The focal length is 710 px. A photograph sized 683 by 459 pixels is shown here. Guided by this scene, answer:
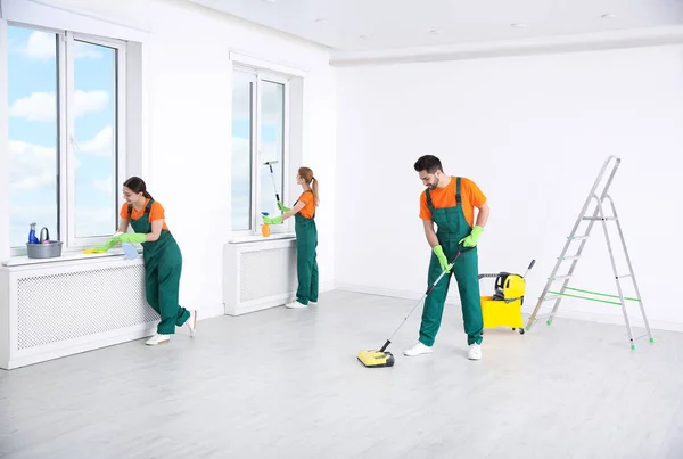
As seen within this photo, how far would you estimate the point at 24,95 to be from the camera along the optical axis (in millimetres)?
5047

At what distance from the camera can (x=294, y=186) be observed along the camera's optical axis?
7723 mm

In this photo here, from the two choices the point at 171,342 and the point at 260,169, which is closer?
the point at 171,342

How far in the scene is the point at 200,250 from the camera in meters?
6.34

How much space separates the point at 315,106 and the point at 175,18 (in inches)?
87.4

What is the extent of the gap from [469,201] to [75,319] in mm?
2915

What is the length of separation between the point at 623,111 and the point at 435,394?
3647mm

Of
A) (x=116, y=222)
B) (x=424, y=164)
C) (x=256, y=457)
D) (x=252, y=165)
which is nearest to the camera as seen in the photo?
(x=256, y=457)

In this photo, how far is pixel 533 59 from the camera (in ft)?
22.6

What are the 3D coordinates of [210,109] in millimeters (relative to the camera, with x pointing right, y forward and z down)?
(-1182, 6355, -1075)

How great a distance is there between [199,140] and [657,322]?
4410 millimetres

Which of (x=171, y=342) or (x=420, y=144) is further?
(x=420, y=144)

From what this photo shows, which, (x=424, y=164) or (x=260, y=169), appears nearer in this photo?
(x=424, y=164)

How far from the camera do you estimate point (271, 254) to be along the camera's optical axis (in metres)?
7.01

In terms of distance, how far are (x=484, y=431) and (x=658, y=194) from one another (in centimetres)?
367

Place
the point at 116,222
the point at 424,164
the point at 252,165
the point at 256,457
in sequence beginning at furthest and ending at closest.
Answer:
the point at 252,165 → the point at 116,222 → the point at 424,164 → the point at 256,457

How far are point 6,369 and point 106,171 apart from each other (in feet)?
5.92

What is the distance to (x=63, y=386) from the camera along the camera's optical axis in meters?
4.29

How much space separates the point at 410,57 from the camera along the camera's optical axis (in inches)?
296

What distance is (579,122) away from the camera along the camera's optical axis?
6703 mm

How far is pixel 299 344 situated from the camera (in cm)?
551

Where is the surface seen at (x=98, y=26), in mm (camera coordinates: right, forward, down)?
(-1797, 5227, -1498)

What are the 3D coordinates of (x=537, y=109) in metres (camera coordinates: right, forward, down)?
(1.92, 6.91, -1.17)
